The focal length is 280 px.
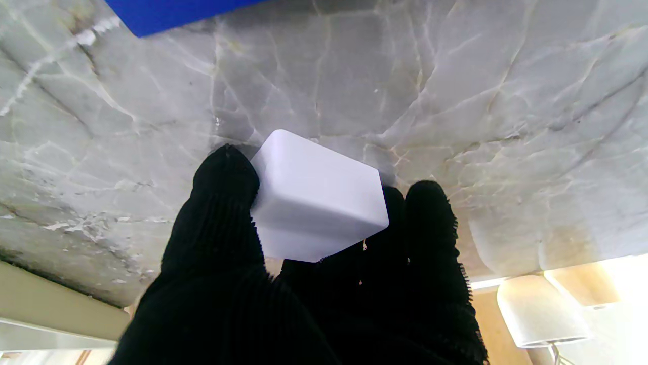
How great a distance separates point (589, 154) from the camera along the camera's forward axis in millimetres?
136

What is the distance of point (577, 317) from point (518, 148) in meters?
0.29

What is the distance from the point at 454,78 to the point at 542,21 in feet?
0.09

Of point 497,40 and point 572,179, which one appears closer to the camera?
point 497,40

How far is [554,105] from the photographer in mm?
106

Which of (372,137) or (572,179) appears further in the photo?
(572,179)

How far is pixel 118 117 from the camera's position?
9.8cm

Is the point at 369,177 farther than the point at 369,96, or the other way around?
the point at 369,177

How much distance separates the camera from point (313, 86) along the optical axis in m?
0.09

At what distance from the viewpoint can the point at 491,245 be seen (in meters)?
0.24

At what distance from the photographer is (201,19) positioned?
6.9 cm

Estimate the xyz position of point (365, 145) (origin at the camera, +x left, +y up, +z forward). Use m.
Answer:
(-0.021, 0.017, 0.117)

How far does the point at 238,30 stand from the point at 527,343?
15.31 inches

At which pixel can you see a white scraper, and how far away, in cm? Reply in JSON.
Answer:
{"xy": [316, 197], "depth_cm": 9.3}

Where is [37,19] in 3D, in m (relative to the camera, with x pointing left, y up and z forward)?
(0.072, 0.043, 0.070)

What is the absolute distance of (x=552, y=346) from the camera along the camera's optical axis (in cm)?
28.0

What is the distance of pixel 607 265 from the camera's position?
308 millimetres

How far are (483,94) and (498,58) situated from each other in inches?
0.56
